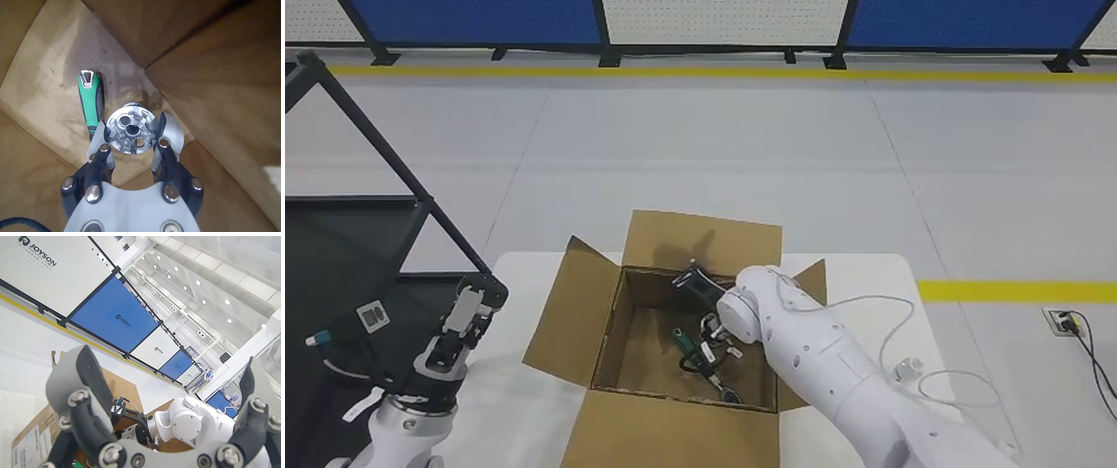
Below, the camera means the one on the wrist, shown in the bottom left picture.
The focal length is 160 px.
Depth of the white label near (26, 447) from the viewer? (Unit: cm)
33.6 centimeters
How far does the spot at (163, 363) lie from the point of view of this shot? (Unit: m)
4.456 meters
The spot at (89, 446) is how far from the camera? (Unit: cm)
7.2 centimeters
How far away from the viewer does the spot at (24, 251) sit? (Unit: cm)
176.3 centimeters
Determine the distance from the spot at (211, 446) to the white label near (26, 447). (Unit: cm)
39.9 centimeters
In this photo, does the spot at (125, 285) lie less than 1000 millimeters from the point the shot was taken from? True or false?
False
